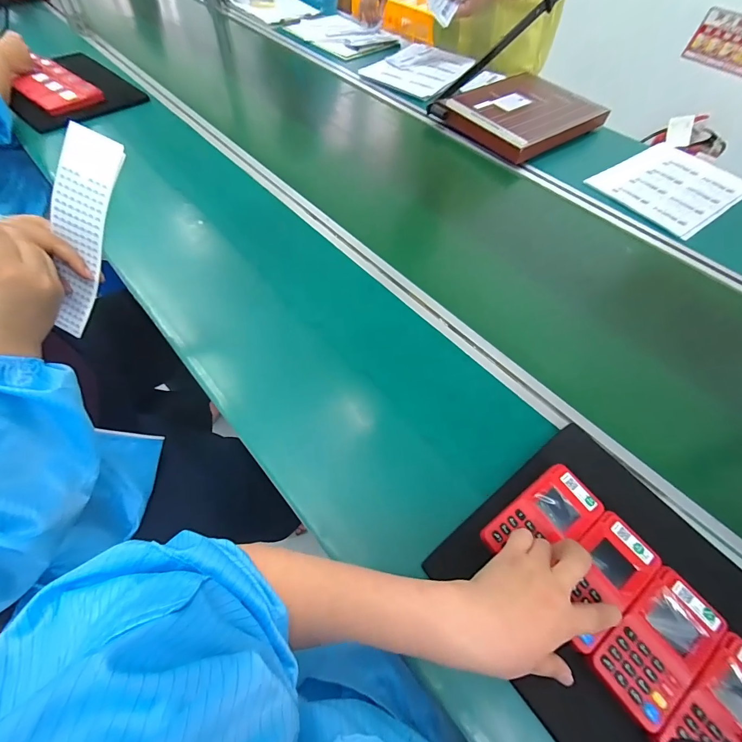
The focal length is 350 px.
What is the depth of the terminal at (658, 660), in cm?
31.1
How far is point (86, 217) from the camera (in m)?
0.390
